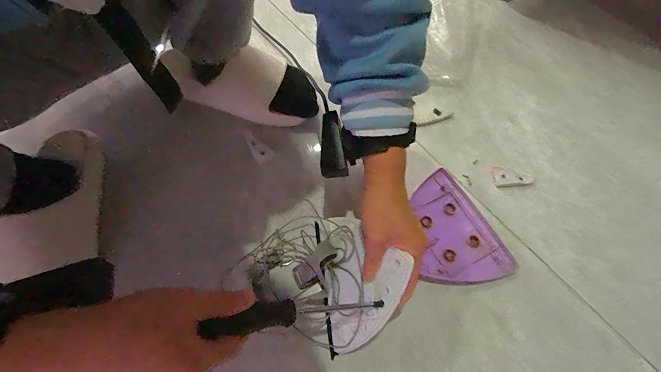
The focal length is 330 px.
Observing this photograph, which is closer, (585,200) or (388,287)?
(388,287)

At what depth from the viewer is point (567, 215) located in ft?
1.54

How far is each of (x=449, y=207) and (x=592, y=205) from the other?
21.6 cm

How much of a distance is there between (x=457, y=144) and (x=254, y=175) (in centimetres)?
31.6

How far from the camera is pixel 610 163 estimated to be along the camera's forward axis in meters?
0.51

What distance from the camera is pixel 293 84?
0.51m

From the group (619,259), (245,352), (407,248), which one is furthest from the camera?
(619,259)

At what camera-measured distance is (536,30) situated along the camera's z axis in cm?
63.2

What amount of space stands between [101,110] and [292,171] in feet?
1.05

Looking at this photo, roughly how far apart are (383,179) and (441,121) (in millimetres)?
255

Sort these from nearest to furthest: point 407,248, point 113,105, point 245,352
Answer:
point 407,248 → point 245,352 → point 113,105

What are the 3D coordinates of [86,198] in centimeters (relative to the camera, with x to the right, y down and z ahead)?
(-35.6, 1.7, 47.4)

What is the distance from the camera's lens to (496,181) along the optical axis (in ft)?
1.59

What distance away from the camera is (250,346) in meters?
0.39

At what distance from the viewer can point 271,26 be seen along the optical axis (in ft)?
2.20

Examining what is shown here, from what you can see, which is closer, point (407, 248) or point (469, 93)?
point (407, 248)

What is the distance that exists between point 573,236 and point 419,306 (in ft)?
0.78

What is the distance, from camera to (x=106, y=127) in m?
0.51

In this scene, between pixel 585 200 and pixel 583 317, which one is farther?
pixel 585 200

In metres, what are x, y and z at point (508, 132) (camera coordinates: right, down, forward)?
(0.284, -0.085, 0.528)

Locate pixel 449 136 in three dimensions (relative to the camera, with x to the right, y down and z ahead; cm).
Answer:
(18.6, -7.7, 51.7)

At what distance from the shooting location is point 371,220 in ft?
1.13

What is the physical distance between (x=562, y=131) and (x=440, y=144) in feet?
0.66
